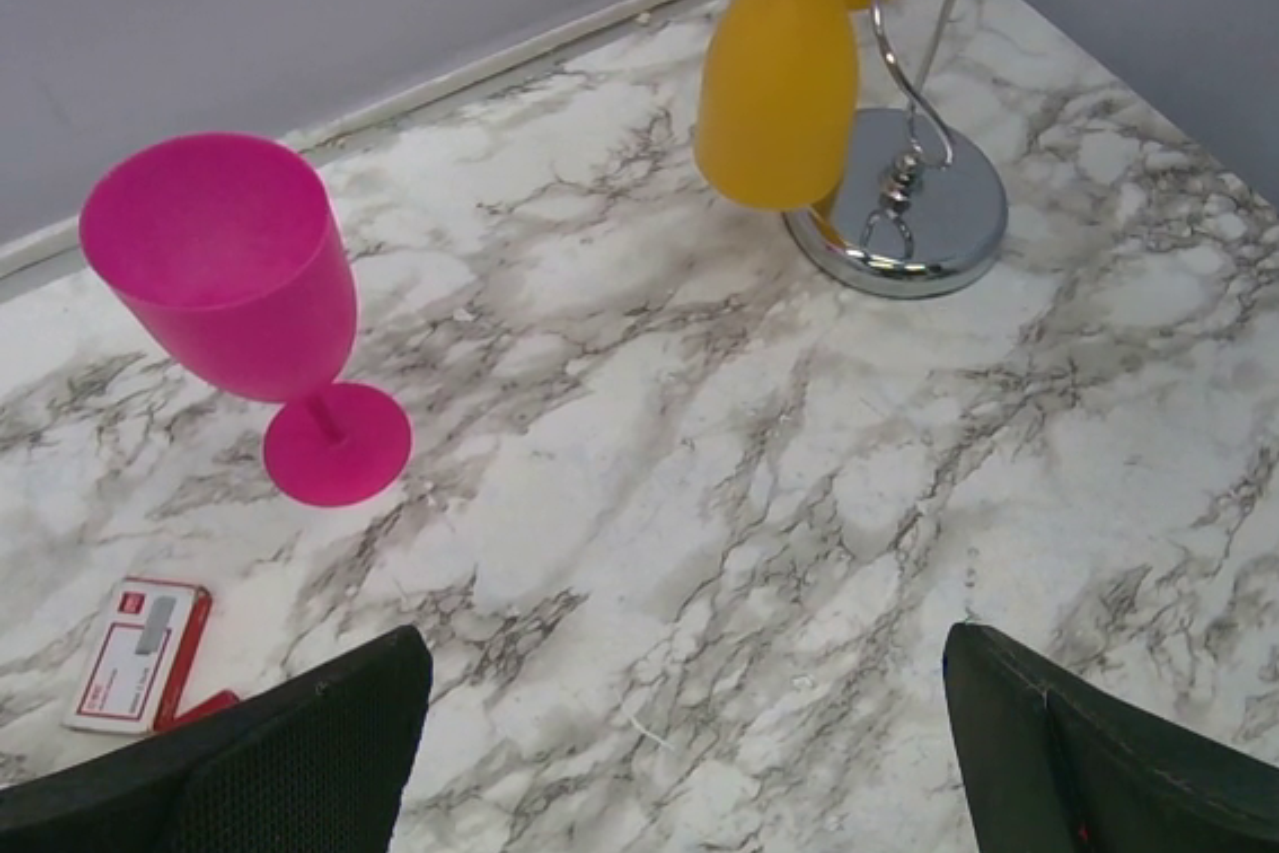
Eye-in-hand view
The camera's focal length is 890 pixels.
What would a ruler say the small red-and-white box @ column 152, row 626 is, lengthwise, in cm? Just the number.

6.8

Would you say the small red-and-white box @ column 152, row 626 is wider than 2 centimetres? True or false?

true

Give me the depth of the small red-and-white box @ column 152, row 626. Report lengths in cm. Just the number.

40.0

